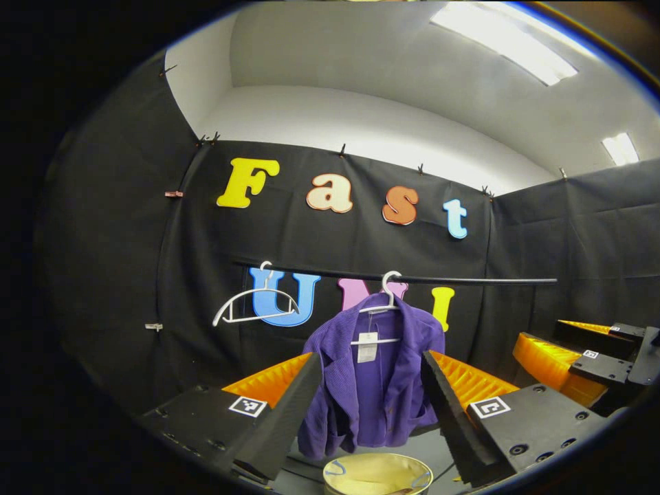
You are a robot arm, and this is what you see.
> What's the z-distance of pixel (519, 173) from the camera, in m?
1.612 metres
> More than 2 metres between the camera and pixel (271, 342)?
nope
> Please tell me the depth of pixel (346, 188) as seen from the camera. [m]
1.131 metres
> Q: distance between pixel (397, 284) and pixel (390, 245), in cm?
23.5 centimetres
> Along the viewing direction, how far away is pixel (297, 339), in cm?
93.9 centimetres
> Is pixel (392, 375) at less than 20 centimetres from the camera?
nope
